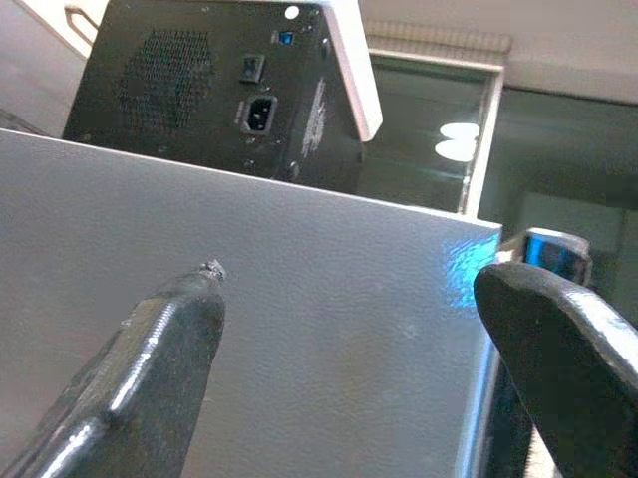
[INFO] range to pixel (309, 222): 22.4 centimetres
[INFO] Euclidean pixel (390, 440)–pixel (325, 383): 4.4 centimetres
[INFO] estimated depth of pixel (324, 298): 21.8 centimetres
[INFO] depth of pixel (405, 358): 21.0 centimetres
